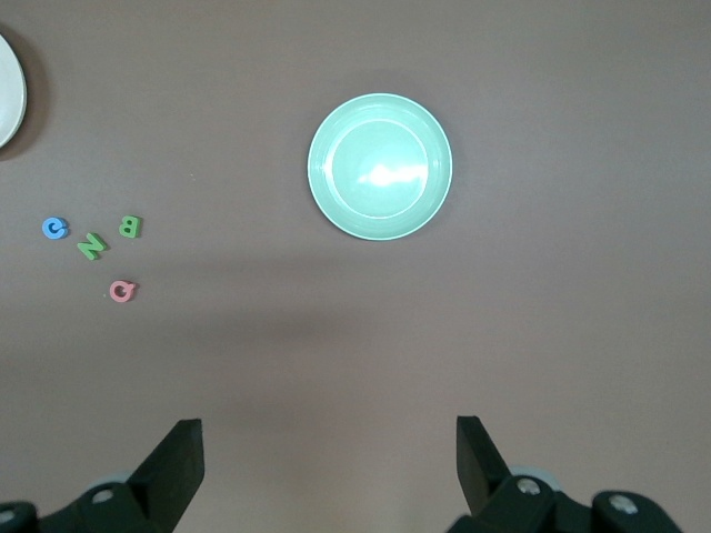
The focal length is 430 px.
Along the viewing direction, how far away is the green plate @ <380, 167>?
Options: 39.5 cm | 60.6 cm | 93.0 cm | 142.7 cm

60.6 cm

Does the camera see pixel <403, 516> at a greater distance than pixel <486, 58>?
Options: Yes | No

Yes

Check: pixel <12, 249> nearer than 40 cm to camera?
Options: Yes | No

No

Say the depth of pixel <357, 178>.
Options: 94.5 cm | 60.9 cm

60.9 cm

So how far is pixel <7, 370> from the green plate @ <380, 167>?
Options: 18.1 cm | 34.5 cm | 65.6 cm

65.6 cm

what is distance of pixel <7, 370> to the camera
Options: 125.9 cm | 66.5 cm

66.5 cm

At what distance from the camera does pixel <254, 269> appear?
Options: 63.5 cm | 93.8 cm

63.5 cm

